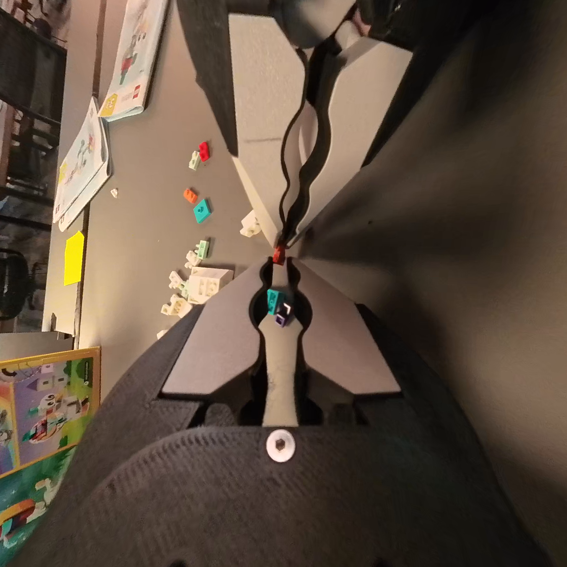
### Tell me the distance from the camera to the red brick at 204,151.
21.7 cm

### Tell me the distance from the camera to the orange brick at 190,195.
22.3 cm

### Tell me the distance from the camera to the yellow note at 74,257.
38.1 cm

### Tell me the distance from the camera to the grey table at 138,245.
27.6 cm

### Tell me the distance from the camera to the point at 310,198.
11.9 cm

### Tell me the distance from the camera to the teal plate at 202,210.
21.3 cm

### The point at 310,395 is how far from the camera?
7.8 cm

